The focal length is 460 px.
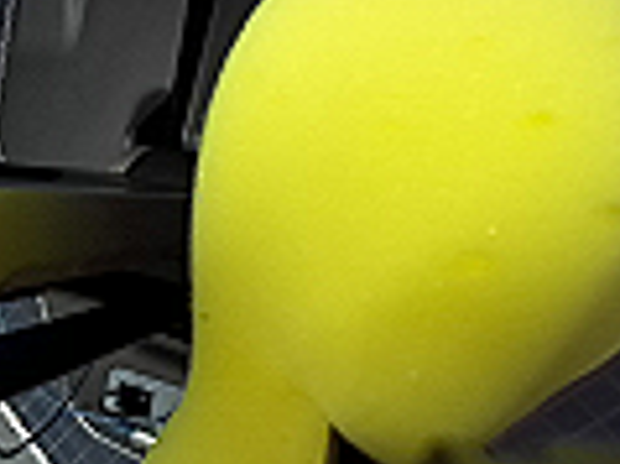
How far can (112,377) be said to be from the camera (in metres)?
0.45

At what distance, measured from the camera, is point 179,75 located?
443 mm

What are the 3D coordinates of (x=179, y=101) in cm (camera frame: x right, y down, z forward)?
(-13.0, -13.0, 45.0)

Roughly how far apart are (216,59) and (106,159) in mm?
149

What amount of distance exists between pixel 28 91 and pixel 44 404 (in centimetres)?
68.9

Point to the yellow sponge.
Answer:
(450,211)

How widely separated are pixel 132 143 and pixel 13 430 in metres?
0.83

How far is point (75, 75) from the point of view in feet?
1.56

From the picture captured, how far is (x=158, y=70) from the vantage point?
1.449 feet

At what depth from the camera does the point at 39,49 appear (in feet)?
1.60

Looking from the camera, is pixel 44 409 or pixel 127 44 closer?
pixel 127 44

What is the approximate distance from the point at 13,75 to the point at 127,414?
15.33 inches

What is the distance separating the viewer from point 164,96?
0.43 metres

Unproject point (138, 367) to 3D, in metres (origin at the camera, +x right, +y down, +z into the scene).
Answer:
(-0.167, 0.132, 0.438)

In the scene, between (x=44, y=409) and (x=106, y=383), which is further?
(x=44, y=409)

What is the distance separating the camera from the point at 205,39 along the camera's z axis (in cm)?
46.4

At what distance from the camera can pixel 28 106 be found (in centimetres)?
49.2
